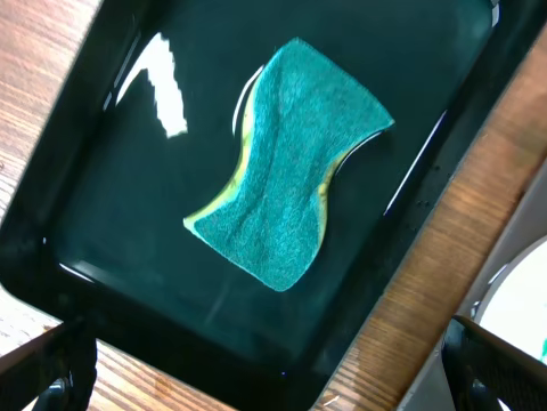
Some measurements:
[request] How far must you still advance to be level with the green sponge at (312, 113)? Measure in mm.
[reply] Roughly 113 millimeters ahead of the tips.
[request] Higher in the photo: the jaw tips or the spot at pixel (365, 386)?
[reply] In the photo, the jaw tips appear higher than the spot at pixel (365, 386).
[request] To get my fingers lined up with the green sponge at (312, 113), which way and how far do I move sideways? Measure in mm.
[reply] About 22 millimeters to the right, I think.
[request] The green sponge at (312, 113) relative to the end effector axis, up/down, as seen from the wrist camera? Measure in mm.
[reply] Go 33 millimeters up.
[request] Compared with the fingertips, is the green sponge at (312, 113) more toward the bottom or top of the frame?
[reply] The green sponge at (312, 113) is nearer the top of the frame than the fingertips.
